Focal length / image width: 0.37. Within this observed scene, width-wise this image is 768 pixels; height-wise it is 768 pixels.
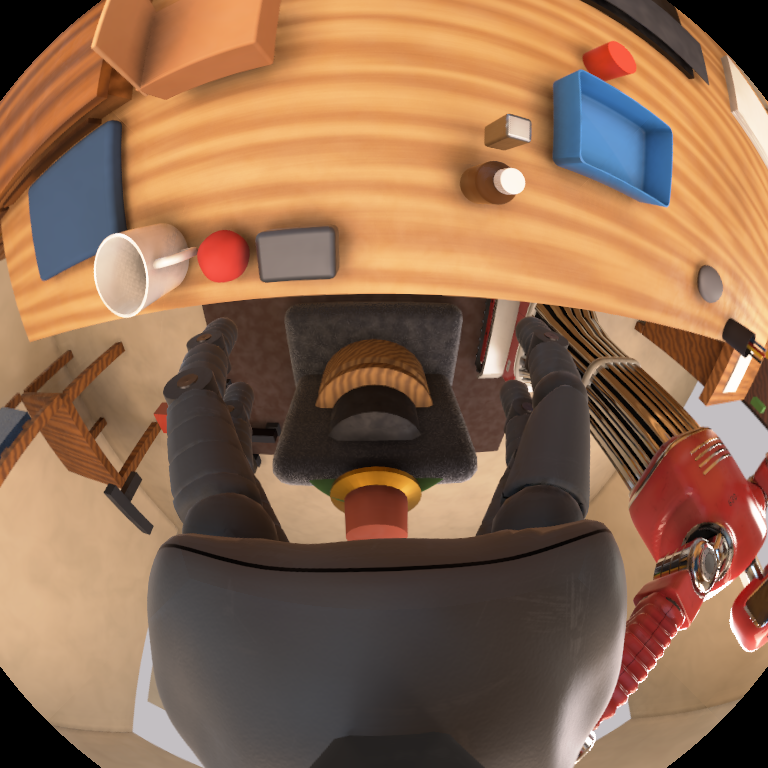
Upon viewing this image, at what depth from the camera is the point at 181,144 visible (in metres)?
0.206

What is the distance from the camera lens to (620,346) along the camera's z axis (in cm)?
127.6

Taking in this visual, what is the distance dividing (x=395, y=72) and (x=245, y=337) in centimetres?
118.9

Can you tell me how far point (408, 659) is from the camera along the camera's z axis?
0.019 metres

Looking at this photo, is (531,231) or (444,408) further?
(444,408)

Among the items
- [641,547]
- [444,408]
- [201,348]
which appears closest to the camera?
[201,348]

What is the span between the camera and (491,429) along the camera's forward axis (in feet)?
5.130

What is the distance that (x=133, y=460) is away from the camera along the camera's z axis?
1.199 m

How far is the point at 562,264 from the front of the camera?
1.060 ft

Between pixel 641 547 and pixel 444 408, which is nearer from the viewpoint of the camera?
pixel 444 408

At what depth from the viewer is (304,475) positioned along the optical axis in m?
0.797

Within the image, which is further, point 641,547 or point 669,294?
point 641,547

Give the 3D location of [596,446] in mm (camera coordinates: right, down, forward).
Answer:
(1662, 489, 1783)

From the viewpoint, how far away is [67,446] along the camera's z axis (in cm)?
89.0

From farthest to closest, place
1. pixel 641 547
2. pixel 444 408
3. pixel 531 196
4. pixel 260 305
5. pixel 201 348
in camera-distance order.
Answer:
pixel 641 547, pixel 260 305, pixel 444 408, pixel 531 196, pixel 201 348

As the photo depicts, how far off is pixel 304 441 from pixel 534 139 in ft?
2.982

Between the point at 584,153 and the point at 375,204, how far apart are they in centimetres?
28.9

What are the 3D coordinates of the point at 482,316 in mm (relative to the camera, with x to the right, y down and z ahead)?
(425, -292, 1169)

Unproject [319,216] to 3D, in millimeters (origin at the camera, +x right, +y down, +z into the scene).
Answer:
(-75, -194, 289)

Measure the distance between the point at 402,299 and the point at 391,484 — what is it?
72.7 centimetres

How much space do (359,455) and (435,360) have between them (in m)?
0.537

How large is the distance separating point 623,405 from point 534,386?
698 mm

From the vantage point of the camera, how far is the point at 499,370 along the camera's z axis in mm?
1176
